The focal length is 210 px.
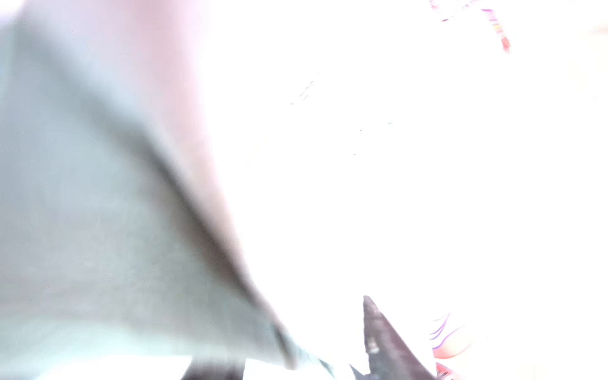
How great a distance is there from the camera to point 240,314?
0.089 meters

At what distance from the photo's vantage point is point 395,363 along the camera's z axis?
60 millimetres

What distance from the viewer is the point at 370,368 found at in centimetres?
7.2

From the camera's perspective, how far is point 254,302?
80 mm

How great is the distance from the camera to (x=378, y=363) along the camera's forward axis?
0.069 metres

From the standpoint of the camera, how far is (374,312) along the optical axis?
0.079 m

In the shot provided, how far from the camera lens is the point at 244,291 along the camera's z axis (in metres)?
0.078
